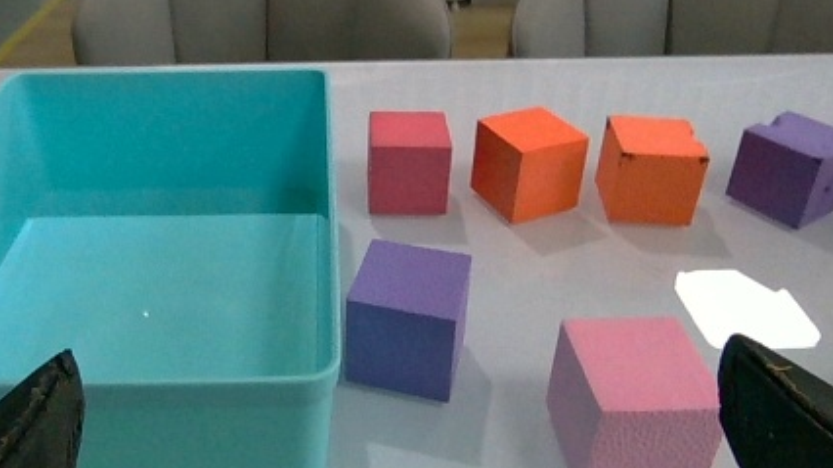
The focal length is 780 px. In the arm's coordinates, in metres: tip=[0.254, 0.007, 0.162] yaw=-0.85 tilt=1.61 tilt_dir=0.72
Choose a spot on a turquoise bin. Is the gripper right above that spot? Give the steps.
Turquoise bin: at (194, 451)
Where the gripper would land: below the image
Error right in the image: about -0.050 m
Error up in the image: about 0.154 m
Image right, in the arm's axes = (cos(yaw), sin(yaw)) = (cos(-0.85), sin(-0.85)) = (0.660, -0.751)
Image up, in the arm's axes = (-sin(yaw), cos(yaw)) = (0.751, 0.660)
Move = error right * image right + error up * image up = -0.050 * (0.660, -0.751) + 0.154 * (0.751, 0.660) = (0.083, 0.139) m
Goal = tip + move = (0.254, 0.007) + (0.083, 0.139) = (0.337, 0.146) m
Length of the move = sqrt(0.083^2 + 0.139^2) = 0.162 m
Lined up (within 0.02 m)? 0.162 >= 0.02, so no
